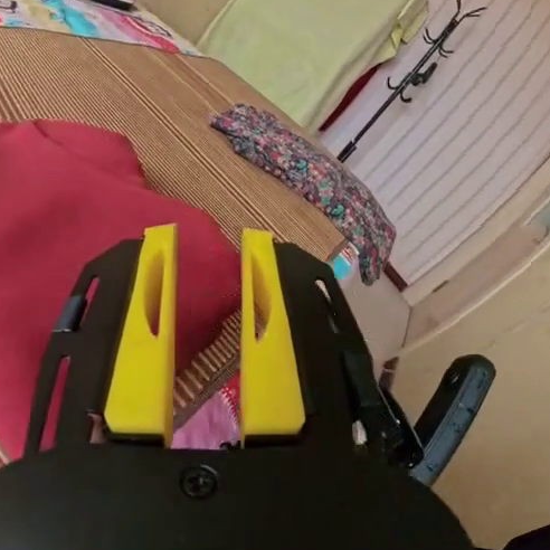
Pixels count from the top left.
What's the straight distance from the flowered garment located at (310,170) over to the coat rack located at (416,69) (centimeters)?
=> 187.5 centimeters.
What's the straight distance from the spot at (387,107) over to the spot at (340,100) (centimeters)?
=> 40.6 centimeters.
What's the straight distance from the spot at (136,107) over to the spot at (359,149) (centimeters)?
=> 222.0 centimeters.
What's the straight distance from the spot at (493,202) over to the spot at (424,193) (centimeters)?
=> 60.7 centimeters.
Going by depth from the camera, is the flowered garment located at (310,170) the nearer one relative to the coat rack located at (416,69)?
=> Yes.
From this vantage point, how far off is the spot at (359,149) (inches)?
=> 95.2 inches.
